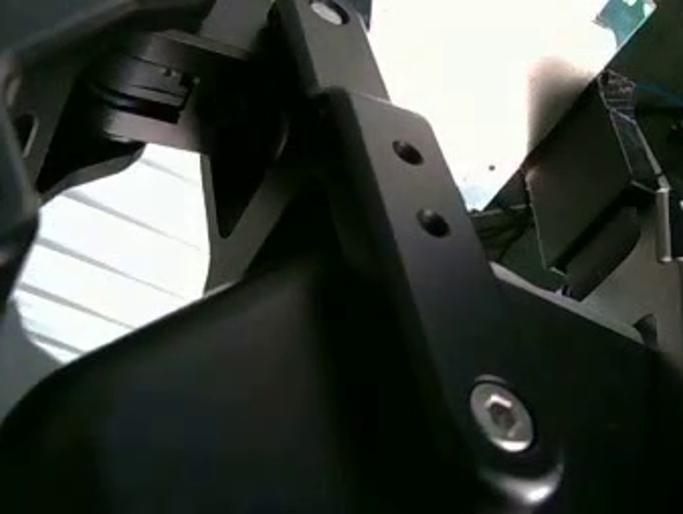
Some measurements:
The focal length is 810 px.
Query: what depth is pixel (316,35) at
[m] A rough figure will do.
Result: Depth: 0.11 m.
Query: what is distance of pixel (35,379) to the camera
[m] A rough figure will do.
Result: It's about 0.07 m away.
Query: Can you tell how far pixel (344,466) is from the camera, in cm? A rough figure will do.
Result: 7 cm.
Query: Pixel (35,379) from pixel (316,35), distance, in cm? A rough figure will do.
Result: About 6 cm, straight-line.
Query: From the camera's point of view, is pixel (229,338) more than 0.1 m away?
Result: no
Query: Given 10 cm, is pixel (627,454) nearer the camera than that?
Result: yes
